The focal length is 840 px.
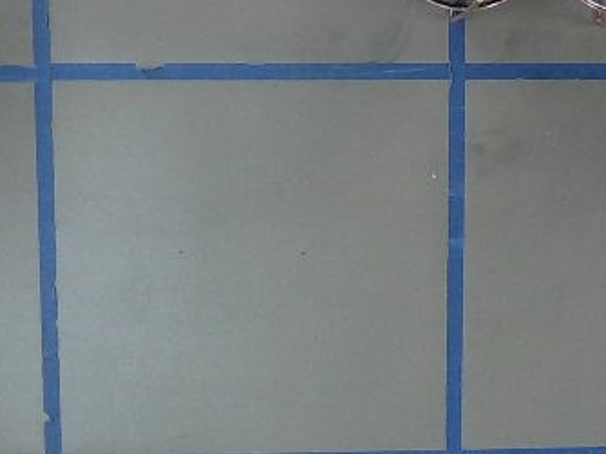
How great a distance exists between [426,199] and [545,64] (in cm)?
10.9

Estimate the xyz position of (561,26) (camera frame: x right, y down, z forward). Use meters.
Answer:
(0.153, -0.119, 0.477)

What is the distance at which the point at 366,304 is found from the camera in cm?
51.3

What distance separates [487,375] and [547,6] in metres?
0.228

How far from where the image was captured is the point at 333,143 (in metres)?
0.500

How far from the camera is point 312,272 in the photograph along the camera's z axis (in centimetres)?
51.3

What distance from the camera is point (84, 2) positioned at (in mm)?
502

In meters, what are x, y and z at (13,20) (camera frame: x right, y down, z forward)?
(-0.167, -0.121, 0.508)

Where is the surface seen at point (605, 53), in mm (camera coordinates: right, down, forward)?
(180, -104, 477)

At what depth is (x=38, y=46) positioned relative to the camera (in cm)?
50.8

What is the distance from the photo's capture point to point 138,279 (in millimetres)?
524

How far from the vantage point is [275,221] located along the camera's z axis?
0.511 meters

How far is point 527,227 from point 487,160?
0.048 meters

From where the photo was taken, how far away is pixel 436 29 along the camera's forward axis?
1.590 ft

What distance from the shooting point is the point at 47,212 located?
52.3cm

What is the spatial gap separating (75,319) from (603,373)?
32.3 cm

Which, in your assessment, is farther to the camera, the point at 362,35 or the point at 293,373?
the point at 293,373

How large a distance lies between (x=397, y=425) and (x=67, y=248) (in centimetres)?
22.6

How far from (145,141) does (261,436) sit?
0.193 metres

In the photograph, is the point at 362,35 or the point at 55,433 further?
the point at 55,433
